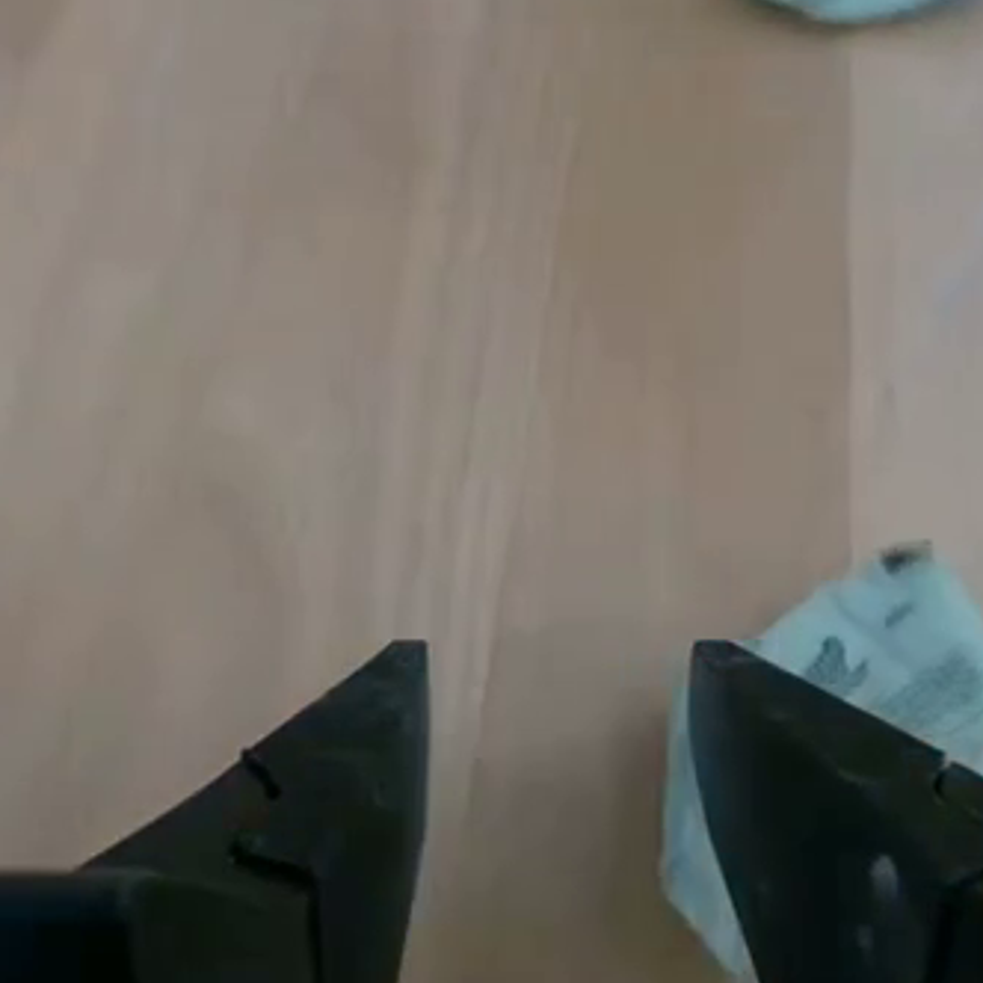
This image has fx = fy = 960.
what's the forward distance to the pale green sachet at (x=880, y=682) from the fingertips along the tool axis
0.6 in
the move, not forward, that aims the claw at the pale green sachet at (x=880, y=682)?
1.7 in to the right, then 0.4 in down
